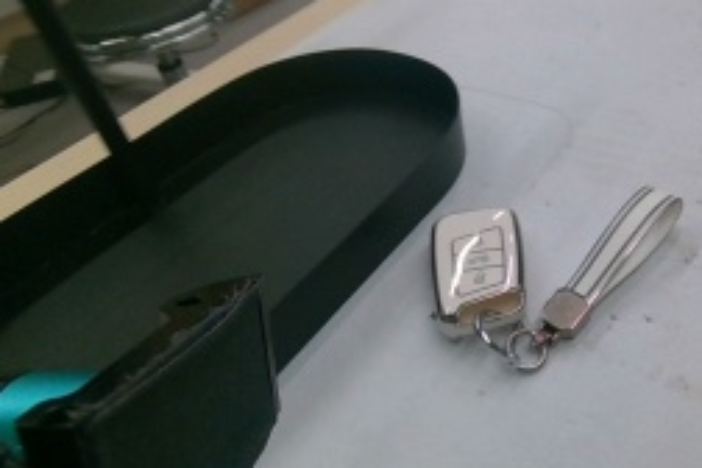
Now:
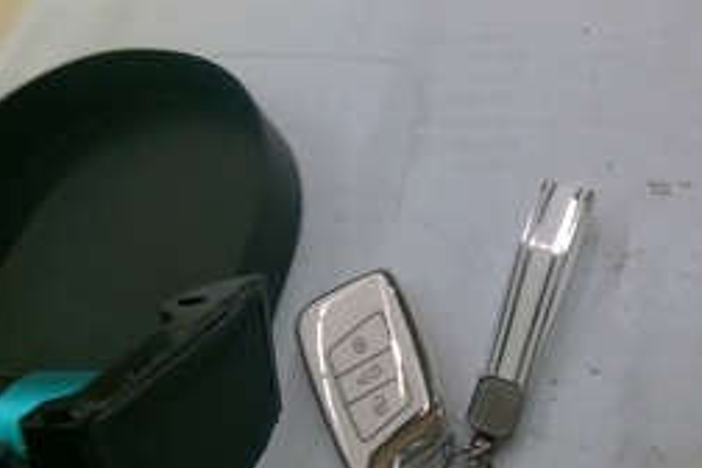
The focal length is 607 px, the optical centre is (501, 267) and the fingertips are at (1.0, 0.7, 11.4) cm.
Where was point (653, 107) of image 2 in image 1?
out of view
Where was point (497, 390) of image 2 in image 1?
[570, 299]
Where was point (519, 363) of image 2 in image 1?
[591, 288]
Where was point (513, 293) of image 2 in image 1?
[599, 246]
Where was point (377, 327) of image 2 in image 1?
[494, 235]
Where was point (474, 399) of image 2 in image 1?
[550, 301]
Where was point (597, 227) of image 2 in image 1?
[678, 233]
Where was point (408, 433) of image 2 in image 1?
[494, 303]
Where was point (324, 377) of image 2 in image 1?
[444, 254]
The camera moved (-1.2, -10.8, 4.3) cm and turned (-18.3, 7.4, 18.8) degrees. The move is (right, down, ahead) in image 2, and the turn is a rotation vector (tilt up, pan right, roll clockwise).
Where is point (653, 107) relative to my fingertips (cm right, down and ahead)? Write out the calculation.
Same point in image 1: out of view, so can't triangulate
Estimated depth ≈ 24.1 cm
Right of the camera = (x - centre x) * depth / focal length = (653 - 501) * 24.1 / 607 = 6.0 cm
Down from the camera = (y - centre y) * depth / focal length = (107 - 267) * 24.1 / 607 = -6.4 cm
Offset = (right, down, depth) - fingertips = (6.0, -6.4, 24.1) - (1.0, 0.7, 11.4) = (5.0, -7.1, 12.7) cm
Would closing now pinch that exact spot? no
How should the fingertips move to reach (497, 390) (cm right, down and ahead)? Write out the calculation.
Same point in image 1: (570, 299)
Lens distortion: small
Without the rotation = (570, 299) rotated by (18.3, -7.4, -18.8) degrees = (467, 93)
Parallax in y = 93 - 390 = -297 px
Pixels from centre = 93 - 267 = -174 px
Depth = (focal length * move down - pixels from centre * move ahead) / parallax = (607 * (-10.8) - (-174) * 4.3) / (-297) = (-6555.6 - (-748.2)) / (-297) = -5807.4 / (-297) = 19.6 cm
Right of the camera = (x - centre x) * depth / focal length = (497 - 501) * 19.6 / 607 = -0.1 cm
Down from the camera = (y - centre y) * depth / focal length = (390 - 267) * 19.6 / 607 = 4.0 cm
Offset = (right, down, depth) - fingertips = (-0.1, 4.0, 19.6) - (1.0, 0.7, 11.4) = (-1.1, 3.3, 8.2) cm
Would closing now pinch that exact spot? no
